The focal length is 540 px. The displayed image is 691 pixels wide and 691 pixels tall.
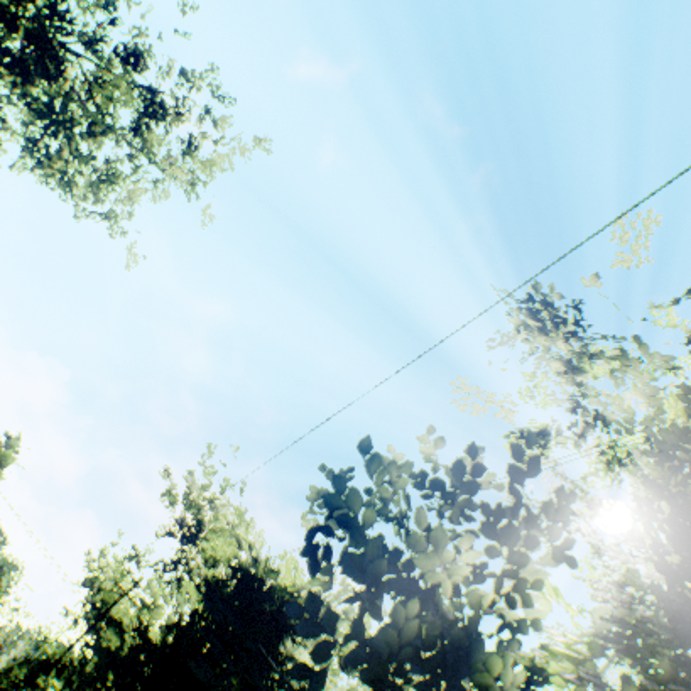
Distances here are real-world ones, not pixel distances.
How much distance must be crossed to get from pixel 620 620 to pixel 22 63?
15126mm

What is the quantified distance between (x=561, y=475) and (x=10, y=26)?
1803cm

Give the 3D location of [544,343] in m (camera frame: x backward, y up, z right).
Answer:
(-9.03, 0.02, 3.05)

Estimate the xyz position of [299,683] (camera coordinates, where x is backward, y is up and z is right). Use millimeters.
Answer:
(-7548, -4758, -691)

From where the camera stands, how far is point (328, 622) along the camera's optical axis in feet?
3.55

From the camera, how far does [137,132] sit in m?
16.4

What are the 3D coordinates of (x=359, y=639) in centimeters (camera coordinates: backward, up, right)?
(-112, -61, 2)

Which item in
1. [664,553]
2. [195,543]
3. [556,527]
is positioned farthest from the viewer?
[195,543]

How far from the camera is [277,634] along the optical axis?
7.55 meters

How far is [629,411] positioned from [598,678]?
693 millimetres

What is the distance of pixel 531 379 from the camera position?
1088 centimetres

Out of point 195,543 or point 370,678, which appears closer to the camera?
point 370,678

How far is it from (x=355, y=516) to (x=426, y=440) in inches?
58.1

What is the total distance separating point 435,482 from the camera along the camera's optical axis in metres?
2.48

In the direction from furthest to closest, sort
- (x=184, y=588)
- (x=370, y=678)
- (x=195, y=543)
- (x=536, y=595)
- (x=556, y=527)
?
1. (x=195, y=543)
2. (x=184, y=588)
3. (x=536, y=595)
4. (x=556, y=527)
5. (x=370, y=678)

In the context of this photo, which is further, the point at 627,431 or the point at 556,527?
the point at 627,431

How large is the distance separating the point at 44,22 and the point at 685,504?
1969 cm

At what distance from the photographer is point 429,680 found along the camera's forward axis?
149 centimetres

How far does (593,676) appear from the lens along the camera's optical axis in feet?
4.19

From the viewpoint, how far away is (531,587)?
1395 mm

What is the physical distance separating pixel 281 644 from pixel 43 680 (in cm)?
931

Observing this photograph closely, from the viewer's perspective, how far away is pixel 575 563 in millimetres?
1477
